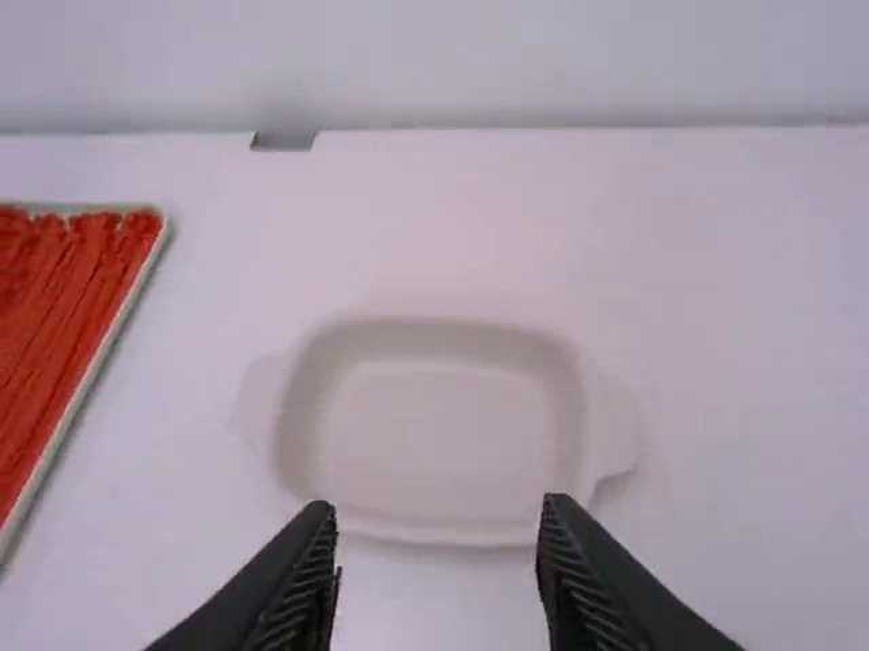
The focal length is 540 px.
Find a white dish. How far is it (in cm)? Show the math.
Location: (436, 427)
Opposite edges: (282, 421), (637, 444)
Size in pixels = sqrt((637 - 282)^2 + (444 - 421)^2) = 356 px
True size ≈ 21.5 cm
Distance = focal length * true size / size in pixels = 540 * 21.5 / 356 = 32.6 cm
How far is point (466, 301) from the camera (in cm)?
40.6
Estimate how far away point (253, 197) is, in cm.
49.2
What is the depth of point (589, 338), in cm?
37.9
